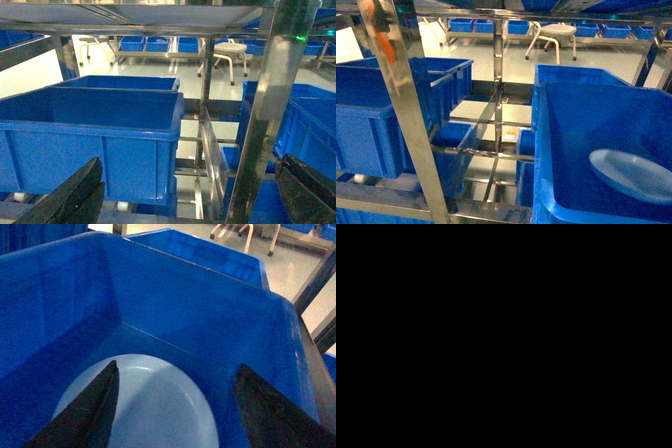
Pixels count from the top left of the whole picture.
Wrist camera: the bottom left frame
Hand cam up/down from the gripper's centerline for the tray @ (152, 404)	down
end effector lateral offset to the tray @ (152, 404) (inches; positive means left)	0.6
fingertip approach distance the tray @ (152, 404) (inches)	5.6
